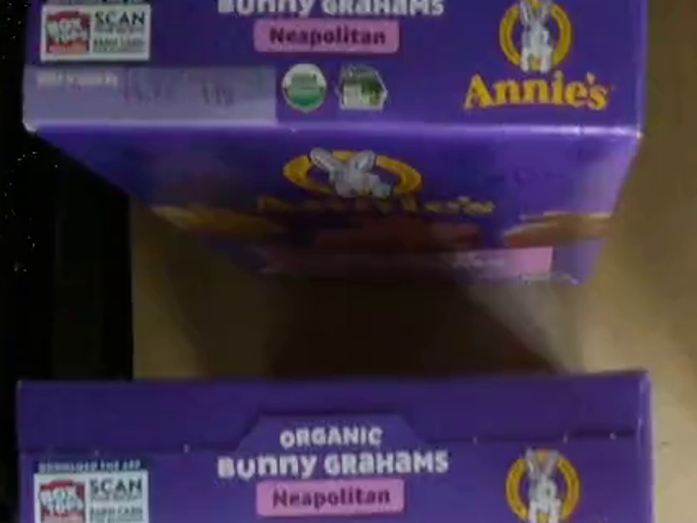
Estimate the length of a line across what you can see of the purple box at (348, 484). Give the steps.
Actual size ≈ 13.4 cm
Edges: (22, 490), (650, 479)
Size in pixels = √((650 - 22)² + (490 - 479)²) = 628 px
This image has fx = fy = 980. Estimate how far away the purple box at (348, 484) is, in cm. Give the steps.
Distance from the camera = focal length × actual size / size in pixels = 980 × 13.4 / 628 = 20.9 cm
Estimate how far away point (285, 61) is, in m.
0.215
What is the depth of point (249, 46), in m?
0.215
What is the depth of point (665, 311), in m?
0.411
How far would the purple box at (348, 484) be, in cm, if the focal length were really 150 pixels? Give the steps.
Distance from the camera = focal length × actual size / size in pixels = 150 × 13.4 / 628 = 3.2 cm
